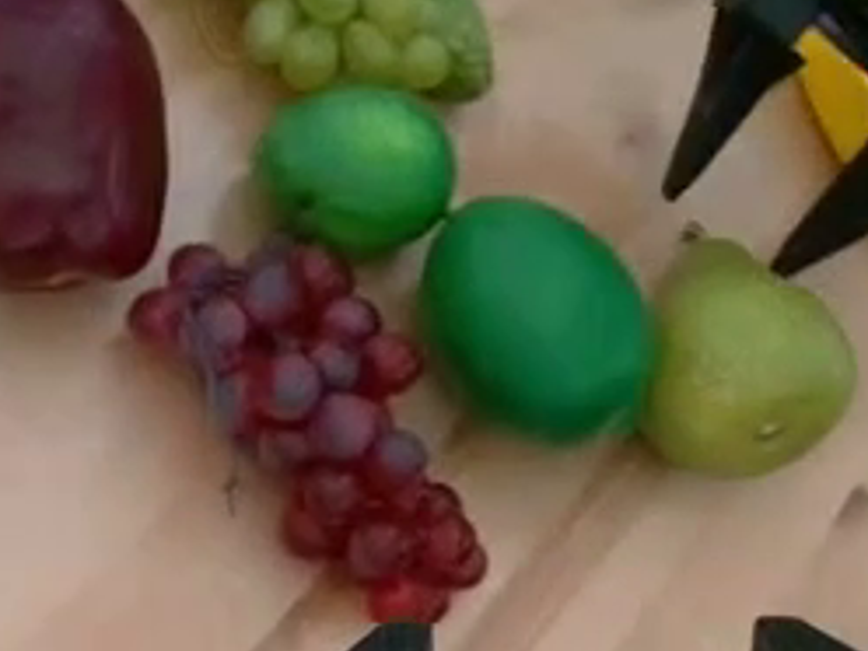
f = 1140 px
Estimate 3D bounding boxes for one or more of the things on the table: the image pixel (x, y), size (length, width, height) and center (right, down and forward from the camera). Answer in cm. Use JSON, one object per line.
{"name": "green lime", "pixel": [365, 173], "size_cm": [5.6, 4.2, 4.6], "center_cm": [-2.9, -4.2, 36.4]}

